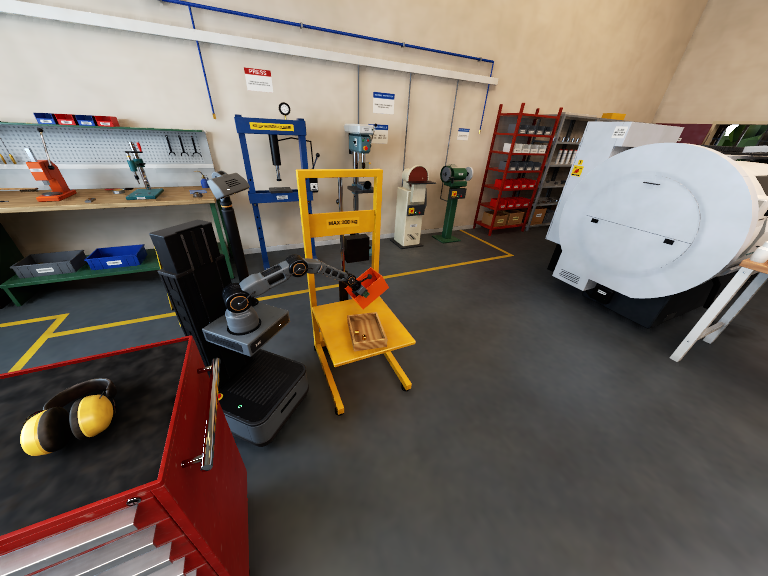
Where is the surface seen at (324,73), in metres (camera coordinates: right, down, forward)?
(-0.685, -2.468, 3.123)

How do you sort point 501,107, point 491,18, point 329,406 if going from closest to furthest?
1. point 329,406
2. point 491,18
3. point 501,107

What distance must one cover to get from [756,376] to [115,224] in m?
6.18

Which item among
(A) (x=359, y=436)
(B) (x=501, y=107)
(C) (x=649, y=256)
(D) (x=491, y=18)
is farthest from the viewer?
(B) (x=501, y=107)

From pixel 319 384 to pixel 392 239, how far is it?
2967 mm

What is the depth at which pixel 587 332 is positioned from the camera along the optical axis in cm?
257.2

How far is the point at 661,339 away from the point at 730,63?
619.6 cm

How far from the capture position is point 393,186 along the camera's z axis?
4138mm

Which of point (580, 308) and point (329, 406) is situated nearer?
point (329, 406)

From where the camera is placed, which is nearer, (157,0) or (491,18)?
(157,0)

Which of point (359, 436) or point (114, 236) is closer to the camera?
point (359, 436)

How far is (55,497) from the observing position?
500 millimetres

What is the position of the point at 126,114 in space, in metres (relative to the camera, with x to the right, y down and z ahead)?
(-2.500, -1.684, 2.635)

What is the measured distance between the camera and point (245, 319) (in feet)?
4.25

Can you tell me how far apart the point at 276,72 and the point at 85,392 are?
3.47 m

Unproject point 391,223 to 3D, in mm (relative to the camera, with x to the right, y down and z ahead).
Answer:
(122, -1053, 4432)

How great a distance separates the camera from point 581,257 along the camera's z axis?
284.3 centimetres

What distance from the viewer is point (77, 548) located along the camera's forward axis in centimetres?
47.0

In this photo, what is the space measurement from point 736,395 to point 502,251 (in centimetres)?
273.2

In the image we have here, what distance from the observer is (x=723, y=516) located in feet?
4.41

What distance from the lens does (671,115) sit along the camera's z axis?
5.62 meters

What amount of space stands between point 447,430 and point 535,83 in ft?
17.33

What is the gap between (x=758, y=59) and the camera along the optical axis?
4.58m
